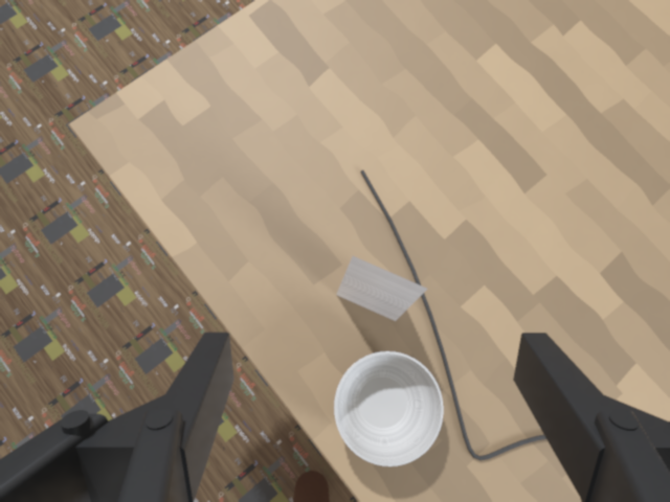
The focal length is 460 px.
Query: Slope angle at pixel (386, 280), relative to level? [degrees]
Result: 78 degrees
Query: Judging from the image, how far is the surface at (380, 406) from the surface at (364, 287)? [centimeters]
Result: 13 centimeters
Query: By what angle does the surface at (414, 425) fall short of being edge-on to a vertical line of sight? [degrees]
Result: 45 degrees
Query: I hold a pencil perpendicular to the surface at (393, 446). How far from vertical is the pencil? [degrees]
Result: 52 degrees
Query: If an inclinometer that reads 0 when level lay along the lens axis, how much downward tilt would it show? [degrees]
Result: 78 degrees
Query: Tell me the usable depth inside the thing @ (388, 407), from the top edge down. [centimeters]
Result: 4 centimeters
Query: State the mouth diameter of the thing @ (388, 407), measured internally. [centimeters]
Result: 10 centimeters
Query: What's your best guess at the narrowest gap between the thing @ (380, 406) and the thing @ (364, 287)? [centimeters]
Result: 4 centimeters
